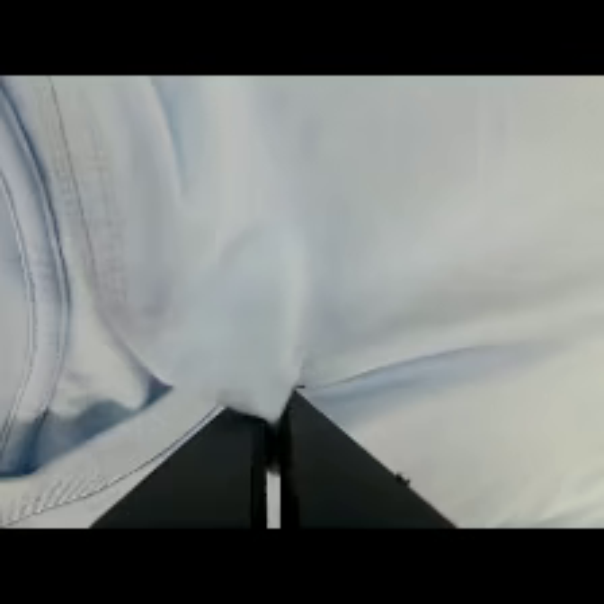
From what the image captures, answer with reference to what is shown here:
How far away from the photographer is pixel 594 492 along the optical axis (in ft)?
1.242

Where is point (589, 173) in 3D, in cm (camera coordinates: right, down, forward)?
(11.9, -5.4, 25.0)

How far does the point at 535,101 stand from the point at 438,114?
0.127 feet

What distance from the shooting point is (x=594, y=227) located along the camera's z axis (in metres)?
0.267

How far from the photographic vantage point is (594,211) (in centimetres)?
26.2

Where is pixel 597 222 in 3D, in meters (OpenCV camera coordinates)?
(0.130, -0.037, 0.266)

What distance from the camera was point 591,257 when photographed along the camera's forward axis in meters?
0.273

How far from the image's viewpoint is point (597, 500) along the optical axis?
0.383 metres

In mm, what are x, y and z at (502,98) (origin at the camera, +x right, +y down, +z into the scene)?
(74, -72, 218)

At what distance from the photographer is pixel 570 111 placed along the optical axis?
231 millimetres

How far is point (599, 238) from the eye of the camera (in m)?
0.270

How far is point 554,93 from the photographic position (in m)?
0.224

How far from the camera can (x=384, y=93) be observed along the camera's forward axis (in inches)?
7.90
